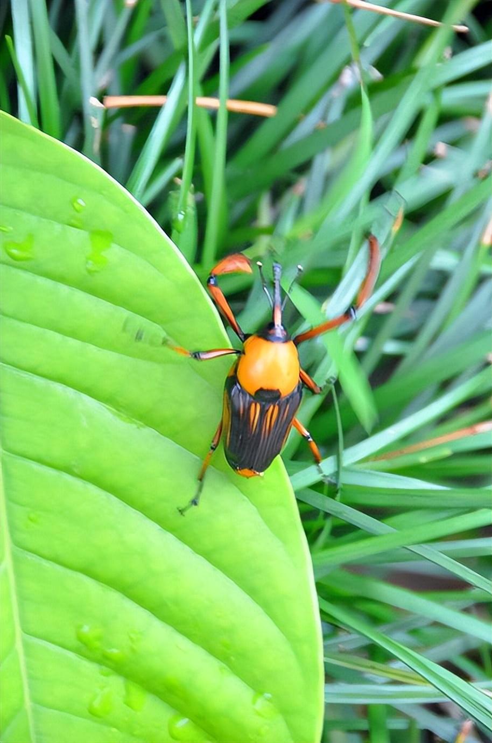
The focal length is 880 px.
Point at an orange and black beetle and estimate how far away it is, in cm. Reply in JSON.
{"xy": [264, 377], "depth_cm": 21.3}
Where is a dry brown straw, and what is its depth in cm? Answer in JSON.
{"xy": [199, 103], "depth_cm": 23.7}
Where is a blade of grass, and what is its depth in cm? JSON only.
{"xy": [157, 137], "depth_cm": 22.4}
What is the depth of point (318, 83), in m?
0.25
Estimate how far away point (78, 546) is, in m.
0.19
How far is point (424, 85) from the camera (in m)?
0.23
